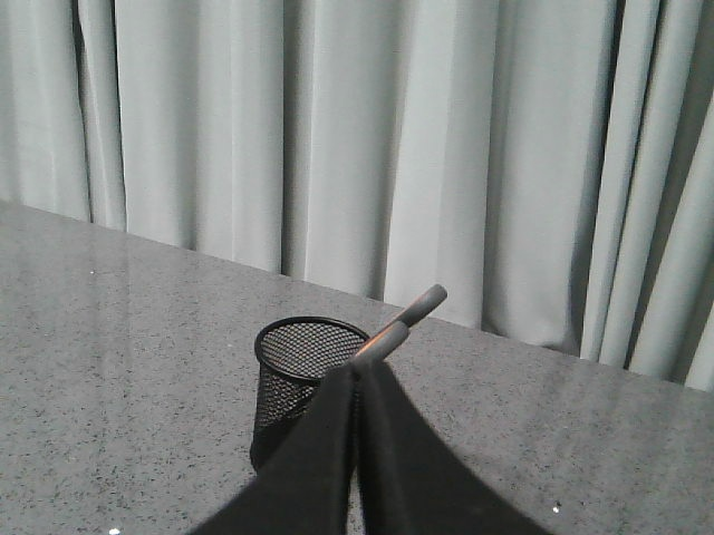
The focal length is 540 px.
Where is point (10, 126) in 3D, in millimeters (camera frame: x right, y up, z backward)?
(-564, 208, -886)

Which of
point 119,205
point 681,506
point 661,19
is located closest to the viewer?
point 681,506

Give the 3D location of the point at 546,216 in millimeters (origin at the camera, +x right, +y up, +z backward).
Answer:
(215, 45, -637)

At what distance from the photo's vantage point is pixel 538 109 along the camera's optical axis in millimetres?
614

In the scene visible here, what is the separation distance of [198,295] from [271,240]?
13.4cm

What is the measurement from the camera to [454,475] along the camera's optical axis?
72 millimetres

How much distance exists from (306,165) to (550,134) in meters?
0.302

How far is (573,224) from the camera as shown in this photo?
0.624 m

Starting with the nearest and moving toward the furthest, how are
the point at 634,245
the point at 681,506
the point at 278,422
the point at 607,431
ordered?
the point at 278,422, the point at 681,506, the point at 607,431, the point at 634,245

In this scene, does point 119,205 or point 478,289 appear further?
point 119,205

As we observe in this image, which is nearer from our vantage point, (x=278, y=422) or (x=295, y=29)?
(x=278, y=422)

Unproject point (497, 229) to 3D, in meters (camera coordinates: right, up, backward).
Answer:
(0.166, 0.033, -0.669)

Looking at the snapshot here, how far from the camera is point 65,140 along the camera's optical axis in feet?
2.709

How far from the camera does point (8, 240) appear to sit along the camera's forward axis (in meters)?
0.768

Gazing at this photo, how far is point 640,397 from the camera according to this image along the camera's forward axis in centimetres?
55.4

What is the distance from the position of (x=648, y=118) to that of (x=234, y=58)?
47.3cm

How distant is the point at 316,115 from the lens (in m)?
0.665

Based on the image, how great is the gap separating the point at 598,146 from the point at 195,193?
1.782ft

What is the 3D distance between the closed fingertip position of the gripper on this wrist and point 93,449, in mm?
369

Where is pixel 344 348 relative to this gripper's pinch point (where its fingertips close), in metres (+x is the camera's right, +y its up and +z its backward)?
(-0.014, -0.040, -0.304)

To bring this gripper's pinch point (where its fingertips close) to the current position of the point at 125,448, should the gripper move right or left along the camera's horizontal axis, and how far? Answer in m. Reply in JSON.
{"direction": "left", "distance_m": 0.177}

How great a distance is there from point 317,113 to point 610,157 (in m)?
0.334

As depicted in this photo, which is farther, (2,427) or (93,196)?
(93,196)

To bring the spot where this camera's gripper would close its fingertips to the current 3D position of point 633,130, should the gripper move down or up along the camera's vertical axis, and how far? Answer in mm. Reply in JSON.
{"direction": "up", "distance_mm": 160}

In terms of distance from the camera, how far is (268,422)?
1.246 ft

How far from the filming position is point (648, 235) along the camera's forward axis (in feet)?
1.946

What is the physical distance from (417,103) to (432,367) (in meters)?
0.296
